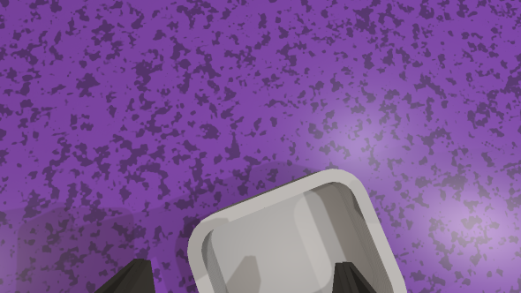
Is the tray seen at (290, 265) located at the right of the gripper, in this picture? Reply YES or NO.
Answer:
YES
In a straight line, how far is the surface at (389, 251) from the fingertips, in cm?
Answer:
8.6
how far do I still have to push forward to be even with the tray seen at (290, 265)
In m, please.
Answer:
0.060
